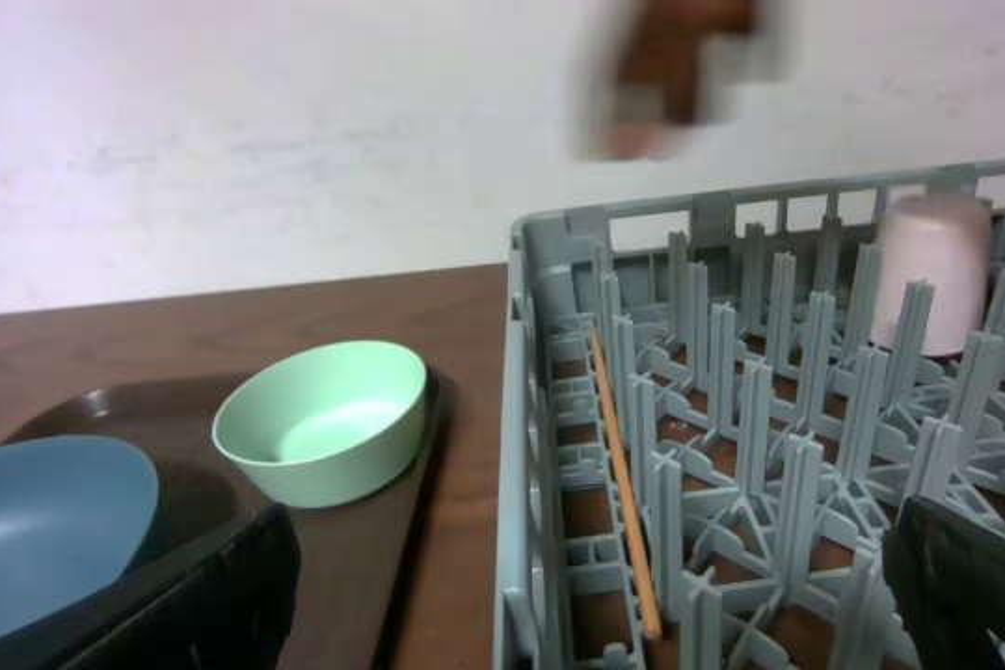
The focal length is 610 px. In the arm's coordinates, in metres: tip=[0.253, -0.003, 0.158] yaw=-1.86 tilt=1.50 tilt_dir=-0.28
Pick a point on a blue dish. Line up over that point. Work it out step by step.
Blue dish: at (73, 481)
Where the gripper would land: below the picture
Error right in the picture ≈ -0.307 m
Error up in the picture ≈ 0.188 m
Picture right, in the arm's axes = (cos(yaw), sin(yaw)) = (cos(-1.86), sin(-1.86)) = (-0.285, -0.958)
Picture up, in the arm's axes = (-sin(yaw), cos(yaw)) = (0.958, -0.285)
Move = error right × picture right + error up × picture up = -0.307 × (-0.285, -0.958) + 0.188 × (0.958, -0.285) = (0.268, 0.241) m
New position = tip + move = (0.253, -0.003) + (0.268, 0.241) = (0.521, 0.238) m
Length of the move = √(0.268² + 0.241²) = 0.360 m
Already lined up (within 0.02 m)? 0.360 ≥ 0.02, so no
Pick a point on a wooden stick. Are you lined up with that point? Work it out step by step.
Wooden stick: at (639, 561)
Where the gripper would land: below the picture
Error right in the picture ≈ 0.008 m
Error up in the picture ≈ 0.124 m
Picture right, in the arm's axes = (cos(yaw), sin(yaw)) = (cos(-1.86), sin(-1.86)) = (-0.285, -0.958)
Picture up, in the arm's axes = (-sin(yaw), cos(yaw)) = (0.958, -0.285)
Move = error right × picture right + error up × picture up = 0.008 × (-0.285, -0.958) + 0.124 × (0.958, -0.285) = (0.117, -0.043) m
New position = tip + move = (0.253, -0.003) + (0.117, -0.043) = (0.370, -0.046) m
Length of the move = √(0.117² + (-0.043)²) = 0.125 m
Lined up (within 0.02 m)? 0.125 ≥ 0.02, so no
